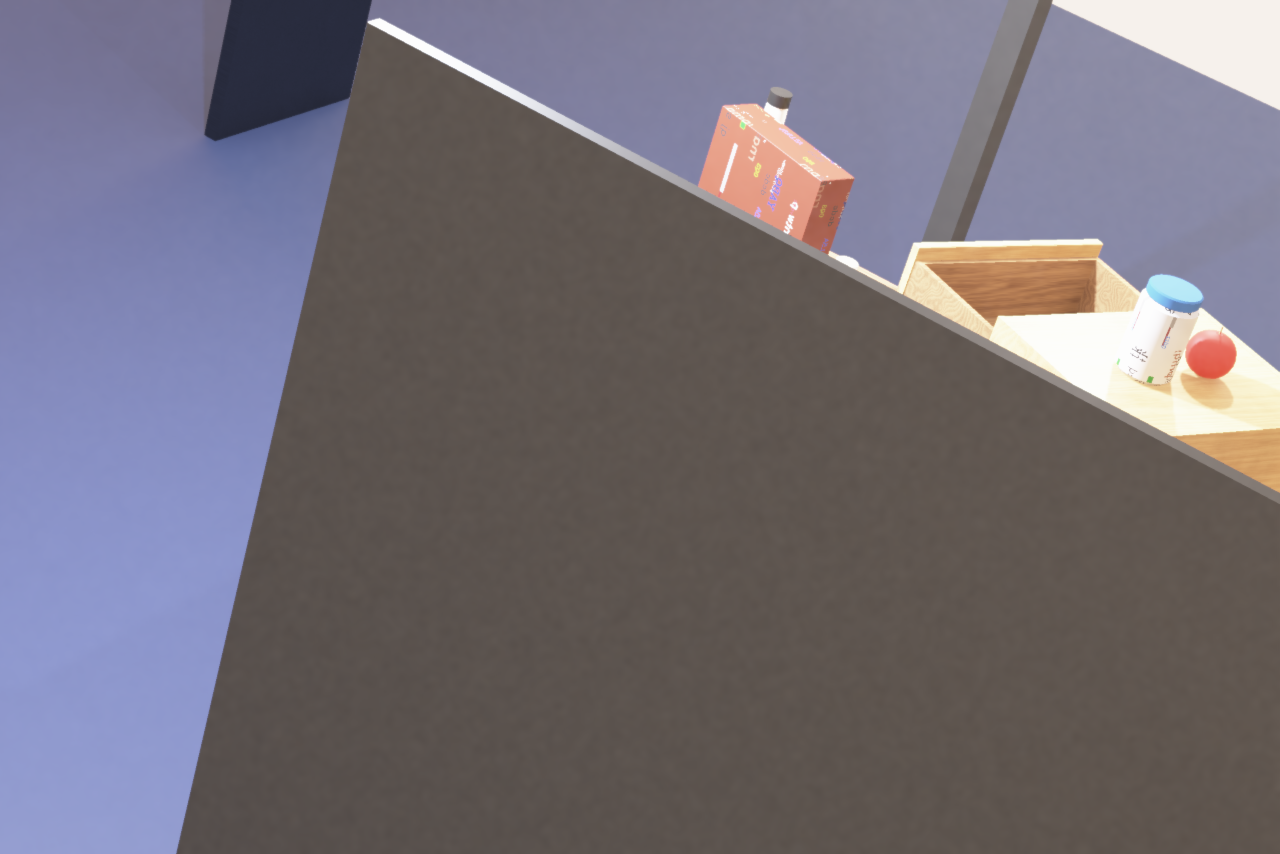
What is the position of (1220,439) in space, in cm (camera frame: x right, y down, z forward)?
(67.1, 1.4, 300.9)

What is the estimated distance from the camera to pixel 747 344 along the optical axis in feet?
8.244

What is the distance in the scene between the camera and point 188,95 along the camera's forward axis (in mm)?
5574

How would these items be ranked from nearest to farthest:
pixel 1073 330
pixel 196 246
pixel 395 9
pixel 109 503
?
pixel 1073 330
pixel 109 503
pixel 196 246
pixel 395 9

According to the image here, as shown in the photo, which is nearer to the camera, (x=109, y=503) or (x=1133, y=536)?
(x=1133, y=536)

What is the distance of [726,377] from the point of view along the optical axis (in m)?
2.537

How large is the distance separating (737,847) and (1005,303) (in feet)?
3.179

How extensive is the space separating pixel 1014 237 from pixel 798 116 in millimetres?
648

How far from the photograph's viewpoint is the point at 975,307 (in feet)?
10.991

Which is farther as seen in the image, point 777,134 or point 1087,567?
point 777,134

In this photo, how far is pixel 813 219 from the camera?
10.587ft

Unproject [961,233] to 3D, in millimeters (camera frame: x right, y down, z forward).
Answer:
(606, -365, 4908)

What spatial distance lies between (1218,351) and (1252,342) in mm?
2965

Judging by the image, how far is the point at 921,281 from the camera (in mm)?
3251

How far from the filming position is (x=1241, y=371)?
10.368 ft

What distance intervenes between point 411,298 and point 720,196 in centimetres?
72.8

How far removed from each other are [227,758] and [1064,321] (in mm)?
1130

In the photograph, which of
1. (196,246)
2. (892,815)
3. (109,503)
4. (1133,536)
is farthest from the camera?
(196,246)

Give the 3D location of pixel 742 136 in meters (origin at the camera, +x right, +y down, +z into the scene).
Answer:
(0.130, -0.368, 3.296)

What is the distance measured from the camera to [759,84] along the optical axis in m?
6.502

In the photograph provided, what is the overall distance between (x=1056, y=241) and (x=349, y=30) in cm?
261.9

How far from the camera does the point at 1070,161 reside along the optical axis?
6.619 meters
